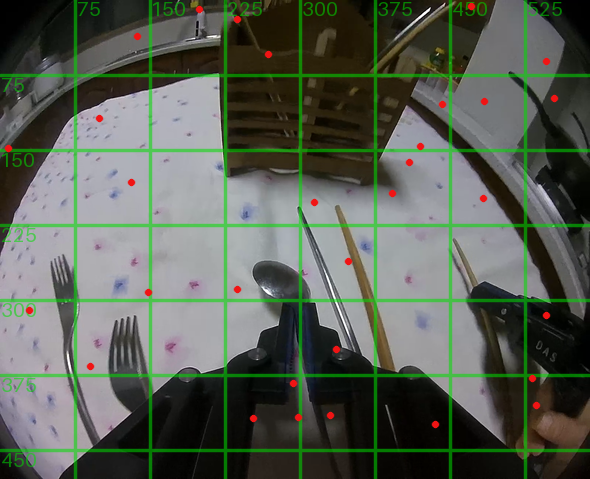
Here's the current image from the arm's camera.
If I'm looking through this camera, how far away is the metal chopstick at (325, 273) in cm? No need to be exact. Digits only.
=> 16
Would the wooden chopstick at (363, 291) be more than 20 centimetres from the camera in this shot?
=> no
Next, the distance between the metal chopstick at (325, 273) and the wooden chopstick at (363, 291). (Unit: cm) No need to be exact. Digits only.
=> 3
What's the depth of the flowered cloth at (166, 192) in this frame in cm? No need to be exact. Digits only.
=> 19
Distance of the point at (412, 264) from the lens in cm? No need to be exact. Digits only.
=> 18
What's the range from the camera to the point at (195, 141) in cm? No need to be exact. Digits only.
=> 23
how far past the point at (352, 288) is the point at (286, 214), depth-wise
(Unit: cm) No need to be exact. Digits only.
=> 3
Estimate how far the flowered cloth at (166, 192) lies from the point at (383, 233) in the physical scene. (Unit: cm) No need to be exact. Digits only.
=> 20
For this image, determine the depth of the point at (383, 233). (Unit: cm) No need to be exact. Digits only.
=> 19
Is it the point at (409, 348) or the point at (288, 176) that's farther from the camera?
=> point at (288, 176)
